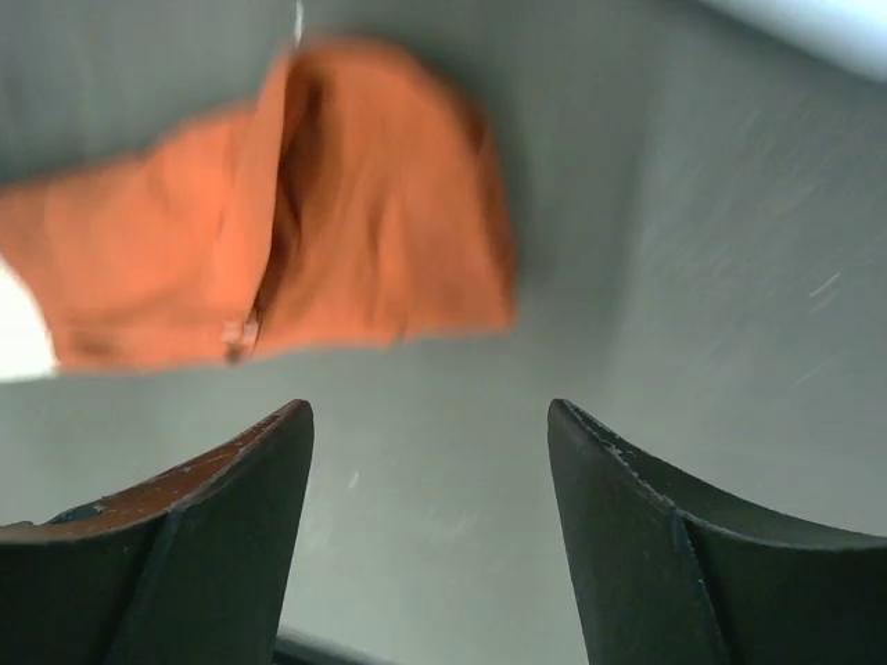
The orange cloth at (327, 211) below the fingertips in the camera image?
no

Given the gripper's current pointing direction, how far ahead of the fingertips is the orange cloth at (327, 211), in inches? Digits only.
2.4

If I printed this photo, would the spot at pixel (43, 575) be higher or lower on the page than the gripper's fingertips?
lower

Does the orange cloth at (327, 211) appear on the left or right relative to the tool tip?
left

